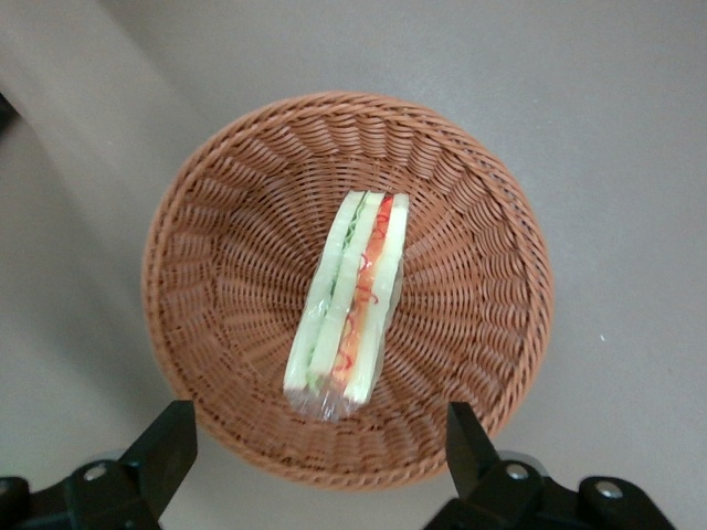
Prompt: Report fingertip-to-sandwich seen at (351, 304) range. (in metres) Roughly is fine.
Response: 0.10

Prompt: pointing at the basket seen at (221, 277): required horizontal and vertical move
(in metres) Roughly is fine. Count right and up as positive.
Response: [-0.10, 0.01]

